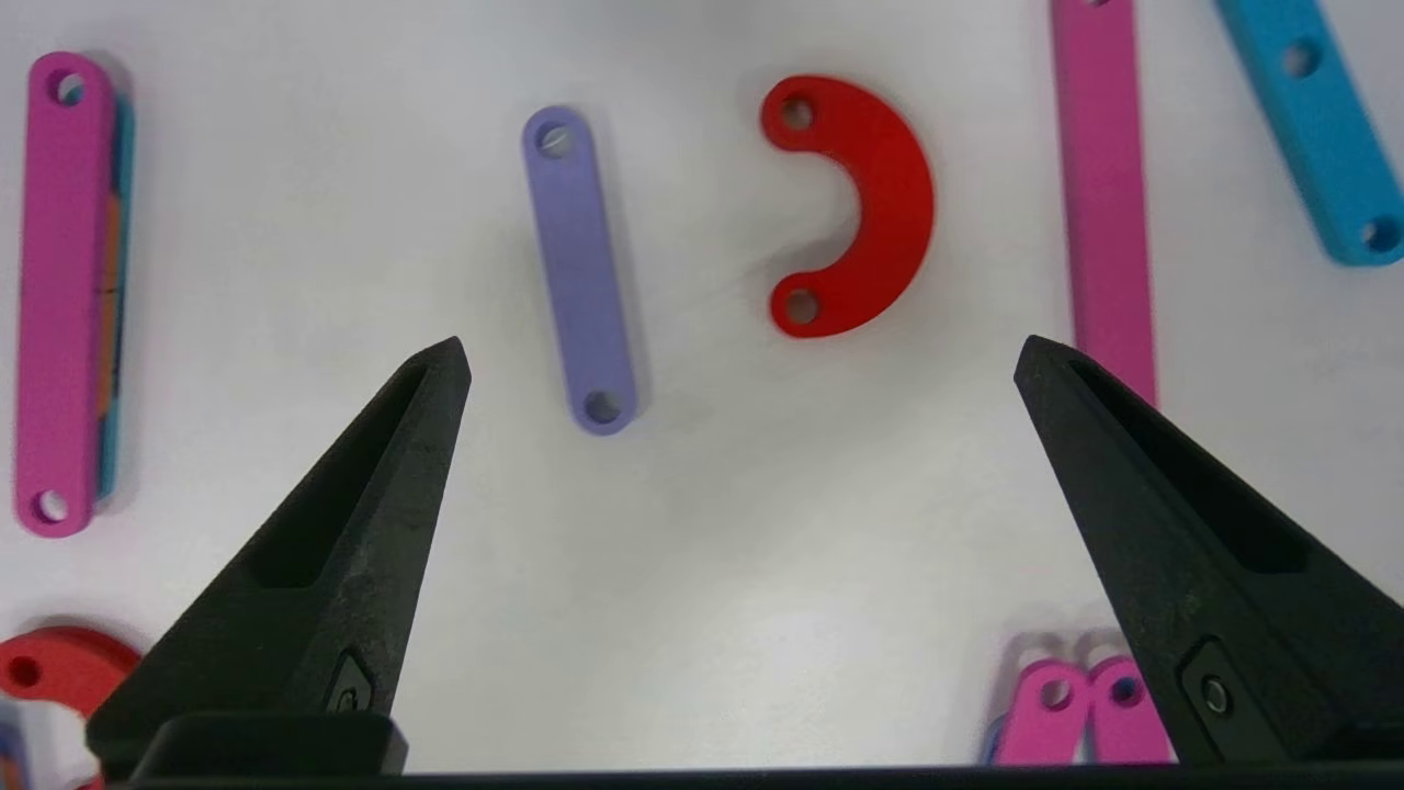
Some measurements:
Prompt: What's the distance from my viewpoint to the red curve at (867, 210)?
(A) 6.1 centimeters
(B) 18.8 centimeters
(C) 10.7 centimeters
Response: B

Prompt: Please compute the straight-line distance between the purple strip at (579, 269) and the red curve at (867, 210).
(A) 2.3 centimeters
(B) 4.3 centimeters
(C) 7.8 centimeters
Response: C

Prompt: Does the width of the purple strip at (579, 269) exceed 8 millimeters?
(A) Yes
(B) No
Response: A

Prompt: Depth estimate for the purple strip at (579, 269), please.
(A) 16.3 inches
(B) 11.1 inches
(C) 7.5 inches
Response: C

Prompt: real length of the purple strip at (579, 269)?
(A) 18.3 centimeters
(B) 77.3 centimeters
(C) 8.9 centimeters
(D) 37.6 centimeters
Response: C

